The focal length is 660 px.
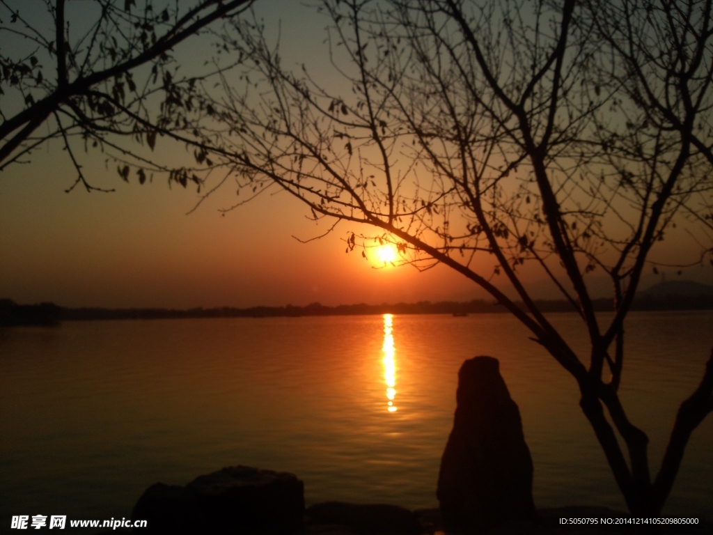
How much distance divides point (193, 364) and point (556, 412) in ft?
70.9

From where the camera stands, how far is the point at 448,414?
1808 centimetres

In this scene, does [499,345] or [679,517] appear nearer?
[679,517]

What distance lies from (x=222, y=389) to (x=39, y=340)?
52.9 m

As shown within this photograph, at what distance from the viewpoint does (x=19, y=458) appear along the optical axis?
13.6m

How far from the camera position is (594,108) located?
260 inches

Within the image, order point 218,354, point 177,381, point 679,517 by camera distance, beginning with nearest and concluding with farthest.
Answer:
point 679,517
point 177,381
point 218,354

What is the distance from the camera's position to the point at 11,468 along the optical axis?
1271 centimetres

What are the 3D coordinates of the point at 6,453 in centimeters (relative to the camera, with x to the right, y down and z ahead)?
(-753, 399, 1422)

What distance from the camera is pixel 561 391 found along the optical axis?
2173 cm

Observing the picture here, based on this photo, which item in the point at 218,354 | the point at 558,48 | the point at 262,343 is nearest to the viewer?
the point at 558,48

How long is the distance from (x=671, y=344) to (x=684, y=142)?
1557 inches

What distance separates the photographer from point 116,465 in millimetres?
12859

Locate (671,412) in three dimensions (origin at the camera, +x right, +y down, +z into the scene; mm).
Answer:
(8409, 3874, 17641)

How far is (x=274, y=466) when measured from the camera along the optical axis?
12883 mm

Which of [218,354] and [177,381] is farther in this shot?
[218,354]

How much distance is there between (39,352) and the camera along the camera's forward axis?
47844mm

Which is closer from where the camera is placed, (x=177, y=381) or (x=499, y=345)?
(x=177, y=381)

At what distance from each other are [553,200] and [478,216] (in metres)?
0.74

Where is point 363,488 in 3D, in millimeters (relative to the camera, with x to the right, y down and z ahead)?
(111, 3723, 11133)

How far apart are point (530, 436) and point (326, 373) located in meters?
15.2

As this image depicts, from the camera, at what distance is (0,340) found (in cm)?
7188

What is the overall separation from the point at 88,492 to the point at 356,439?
607 centimetres
